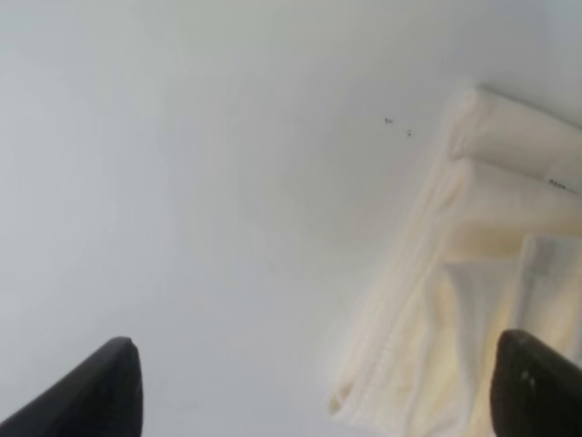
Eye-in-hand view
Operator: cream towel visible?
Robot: yes
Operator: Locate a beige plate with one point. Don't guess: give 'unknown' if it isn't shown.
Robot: unknown
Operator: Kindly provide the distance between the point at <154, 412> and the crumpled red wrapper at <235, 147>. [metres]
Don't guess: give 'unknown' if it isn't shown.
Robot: unknown
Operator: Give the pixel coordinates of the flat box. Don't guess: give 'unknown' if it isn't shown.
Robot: unknown
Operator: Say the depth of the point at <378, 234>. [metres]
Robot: 0.202
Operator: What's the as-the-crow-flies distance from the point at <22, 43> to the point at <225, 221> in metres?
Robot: 0.086
